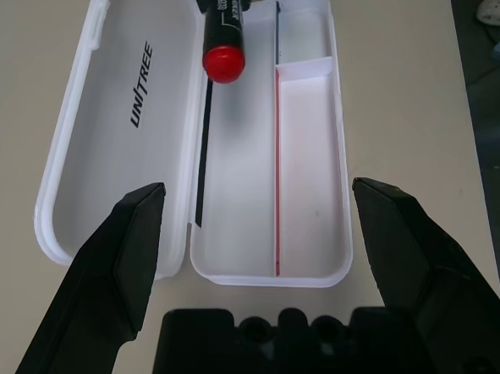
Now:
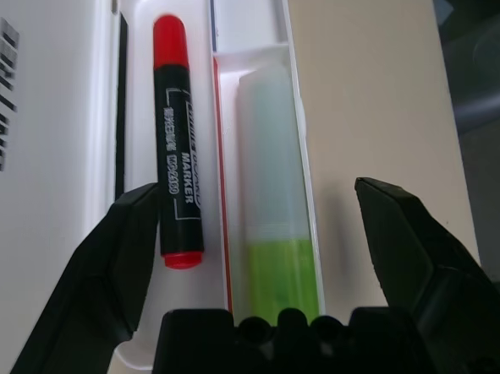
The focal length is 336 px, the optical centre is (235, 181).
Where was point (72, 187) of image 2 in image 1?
[173, 151]
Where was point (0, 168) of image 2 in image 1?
[137, 125]
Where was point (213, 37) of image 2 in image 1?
[276, 56]
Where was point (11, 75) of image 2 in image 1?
[146, 73]
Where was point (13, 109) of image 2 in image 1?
[146, 93]
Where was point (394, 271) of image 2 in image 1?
on the gripper
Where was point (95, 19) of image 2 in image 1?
[193, 45]
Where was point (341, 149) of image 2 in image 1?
[371, 133]
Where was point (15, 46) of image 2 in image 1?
[150, 56]
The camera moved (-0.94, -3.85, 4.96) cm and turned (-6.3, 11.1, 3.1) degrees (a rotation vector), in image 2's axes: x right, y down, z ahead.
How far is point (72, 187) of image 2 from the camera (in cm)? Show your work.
Same point in image 1: (173, 151)
Lens distortion: small
Without the rotation = (173, 151) rotated by (6.3, -11.1, -3.1) degrees = (98, 116)
Shift in y = 116 − 187 = -71 px
Pixels from centre = 116 − 181 = -65 px
Depth = (focal length × move down − pixels from centre × move ahead) ÷ shift = (336 × (-3.85) − (-65) × 4.96) ÷ (-71) = (-1293.6 − (-322.4)) ÷ (-71) = -971.2 ÷ (-71) = 13.7 cm
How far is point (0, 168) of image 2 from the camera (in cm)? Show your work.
Same point in image 1: (137, 125)
Lens distortion: small
Without the rotation = (137, 125) rotated by (6.3, -11.1, -3.1) degrees = (53, 88)
Shift in y = 88 − 168 = -80 px
Pixels from centre = 88 − 181 = -93 px
Depth = (focal length × move down − pixels from centre × move ahead) ÷ shift = (336 × (-3.85) − (-93) × 4.96) ÷ (-80) = (-1293.6 − (-461.28)) ÷ (-80) = -832.32 ÷ (-80) = 10.4 cm
